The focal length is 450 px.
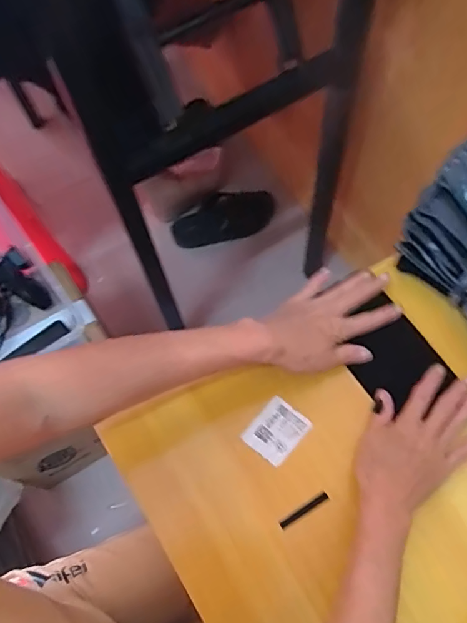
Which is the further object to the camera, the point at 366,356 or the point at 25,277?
the point at 25,277

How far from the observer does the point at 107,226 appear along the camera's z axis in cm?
133.0

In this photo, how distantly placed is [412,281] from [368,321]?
0.088 metres

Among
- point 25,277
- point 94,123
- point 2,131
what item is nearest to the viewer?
point 25,277

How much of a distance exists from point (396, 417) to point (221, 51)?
1.211 metres

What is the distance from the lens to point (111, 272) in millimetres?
1183

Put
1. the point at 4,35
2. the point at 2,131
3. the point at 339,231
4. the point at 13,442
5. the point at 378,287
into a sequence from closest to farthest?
the point at 13,442 < the point at 378,287 < the point at 4,35 < the point at 339,231 < the point at 2,131

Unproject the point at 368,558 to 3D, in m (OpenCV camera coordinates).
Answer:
(0.112, 0.206, 0.319)

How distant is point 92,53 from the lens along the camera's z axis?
2.611ft

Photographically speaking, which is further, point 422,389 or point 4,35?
point 4,35

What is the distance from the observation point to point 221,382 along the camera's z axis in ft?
1.545

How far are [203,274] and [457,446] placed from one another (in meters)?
0.862

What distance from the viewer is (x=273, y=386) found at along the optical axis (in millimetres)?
482

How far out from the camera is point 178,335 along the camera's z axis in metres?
0.400

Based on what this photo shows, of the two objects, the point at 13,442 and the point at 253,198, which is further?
the point at 253,198

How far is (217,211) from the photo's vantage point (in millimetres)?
1188

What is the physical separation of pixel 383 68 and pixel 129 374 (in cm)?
68.2

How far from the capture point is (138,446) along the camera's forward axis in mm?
455

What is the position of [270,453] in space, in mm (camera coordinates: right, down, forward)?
(38, 149, 425)

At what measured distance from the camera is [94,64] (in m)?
0.818

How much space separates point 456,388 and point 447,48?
573mm

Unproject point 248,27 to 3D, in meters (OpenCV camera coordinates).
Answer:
(0.055, -0.638, 1.343)

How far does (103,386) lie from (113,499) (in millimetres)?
626
